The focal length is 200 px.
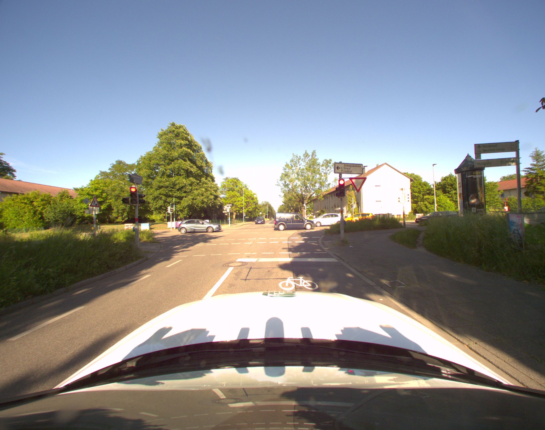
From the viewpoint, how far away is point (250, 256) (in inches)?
297

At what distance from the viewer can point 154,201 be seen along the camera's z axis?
2898cm

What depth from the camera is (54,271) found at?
15.1ft

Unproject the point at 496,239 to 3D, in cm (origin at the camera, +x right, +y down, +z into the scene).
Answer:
(603, 71, 558)

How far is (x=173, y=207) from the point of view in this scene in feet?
98.8

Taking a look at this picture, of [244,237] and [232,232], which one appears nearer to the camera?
[244,237]

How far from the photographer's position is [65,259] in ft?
17.1

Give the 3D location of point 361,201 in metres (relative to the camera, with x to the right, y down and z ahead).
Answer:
(15.51, -2.17, 37.11)

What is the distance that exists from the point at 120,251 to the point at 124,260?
52 centimetres

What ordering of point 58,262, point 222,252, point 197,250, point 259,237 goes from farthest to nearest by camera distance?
1. point 259,237
2. point 197,250
3. point 222,252
4. point 58,262

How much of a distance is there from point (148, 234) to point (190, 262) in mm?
9285

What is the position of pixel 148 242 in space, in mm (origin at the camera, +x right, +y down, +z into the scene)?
(-8357, 1864, 13298)

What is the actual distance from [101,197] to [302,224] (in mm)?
32975

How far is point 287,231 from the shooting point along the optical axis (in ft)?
63.6

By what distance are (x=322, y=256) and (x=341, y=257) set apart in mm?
715

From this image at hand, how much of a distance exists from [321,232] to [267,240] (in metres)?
5.96

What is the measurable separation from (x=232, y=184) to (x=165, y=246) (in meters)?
46.0

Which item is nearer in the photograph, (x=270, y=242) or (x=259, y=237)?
(x=270, y=242)

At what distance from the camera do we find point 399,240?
350 inches

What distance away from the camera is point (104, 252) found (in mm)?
6687

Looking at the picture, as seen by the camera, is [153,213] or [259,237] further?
[153,213]

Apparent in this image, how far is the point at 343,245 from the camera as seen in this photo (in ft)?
30.4

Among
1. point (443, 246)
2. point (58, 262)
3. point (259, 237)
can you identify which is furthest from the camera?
point (259, 237)
